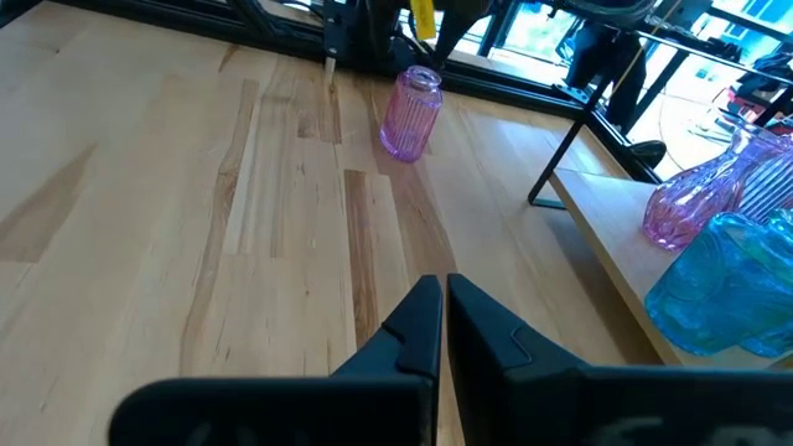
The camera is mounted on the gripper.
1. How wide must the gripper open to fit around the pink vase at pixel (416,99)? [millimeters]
49 millimeters
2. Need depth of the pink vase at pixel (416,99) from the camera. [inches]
15.0 inches
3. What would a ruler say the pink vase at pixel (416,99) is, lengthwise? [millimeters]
92 millimeters
